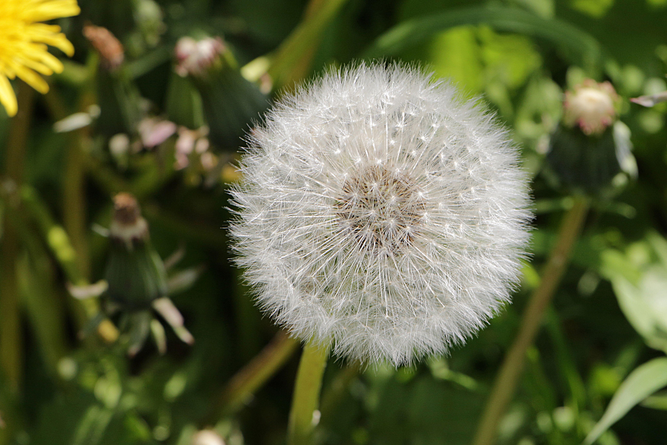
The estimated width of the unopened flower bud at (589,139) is 1.4cm.
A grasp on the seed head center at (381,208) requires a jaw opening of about 1.3cm.
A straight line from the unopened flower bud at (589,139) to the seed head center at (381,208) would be 4.8cm long.
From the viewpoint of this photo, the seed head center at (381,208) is 13.3cm away.
